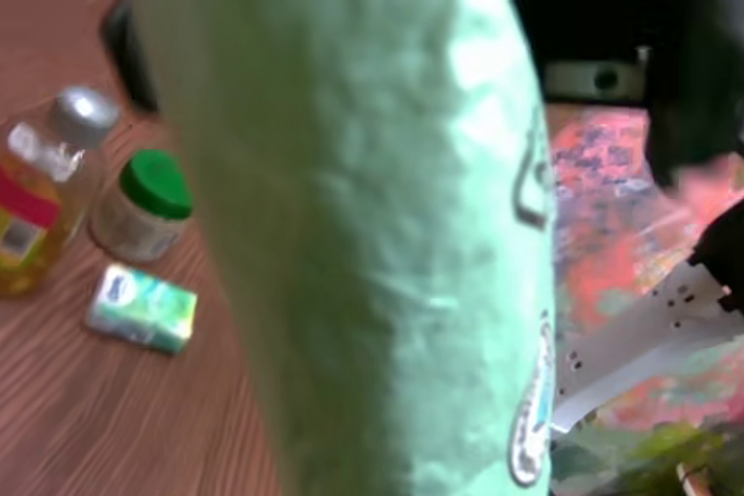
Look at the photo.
Query: How far should the end effector advance along its axis to be level with the barcode? Use inches.
Result: 9.1 inches
Query: Should the hand be moved left or right to match up with the barcode?
Result: Left
Query: Which horizontal and vertical shift centers the end effector on the teal plastic packet? Use inches.
Result: 0.3 inches left, 2.6 inches up
